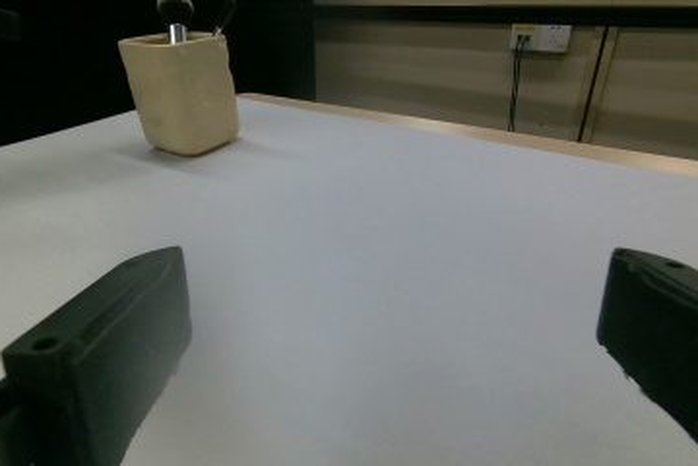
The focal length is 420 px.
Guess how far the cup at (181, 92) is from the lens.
About 15.5in.
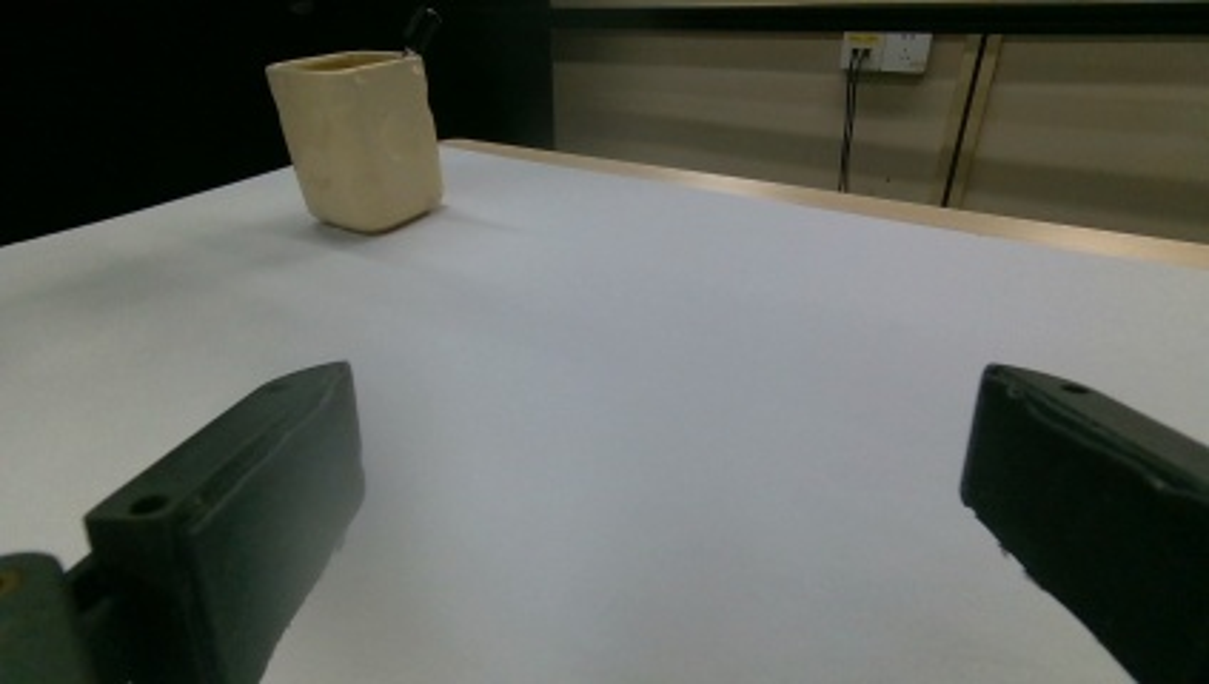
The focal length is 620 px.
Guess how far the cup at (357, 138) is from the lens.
About 15.6in.
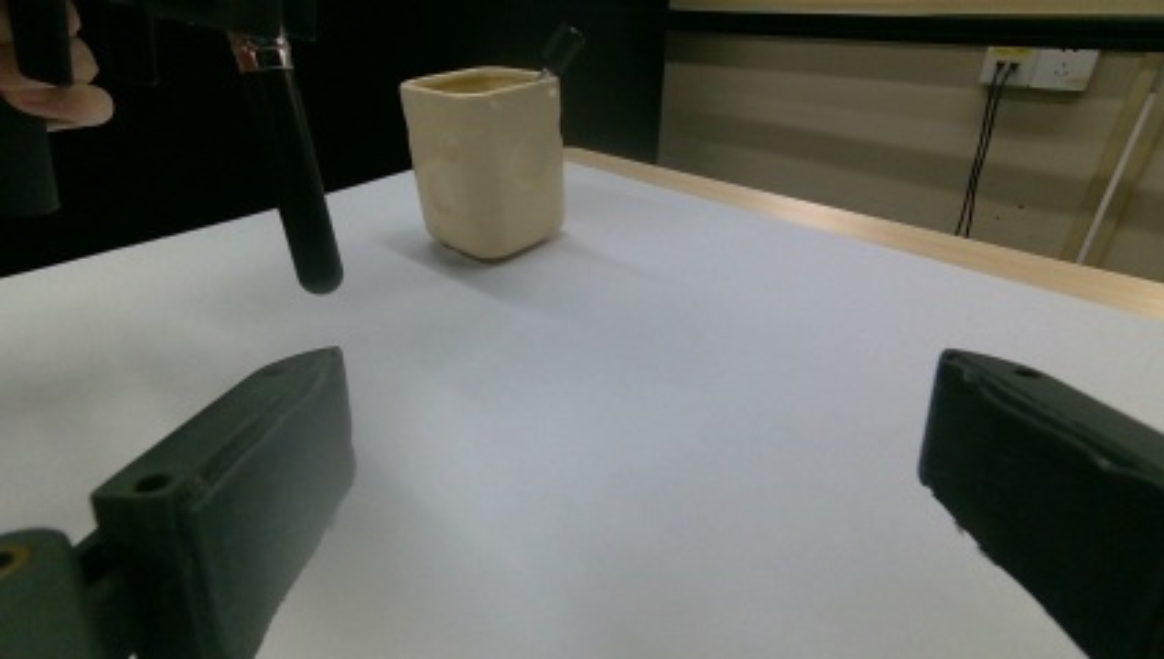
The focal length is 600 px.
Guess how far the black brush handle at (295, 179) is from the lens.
About 8.1in.
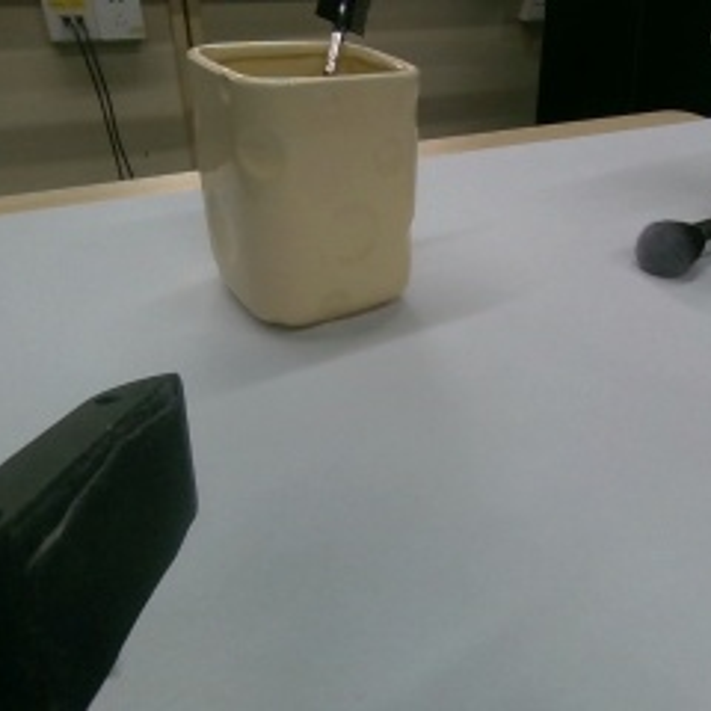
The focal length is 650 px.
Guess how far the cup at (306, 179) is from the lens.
About 10.0in.
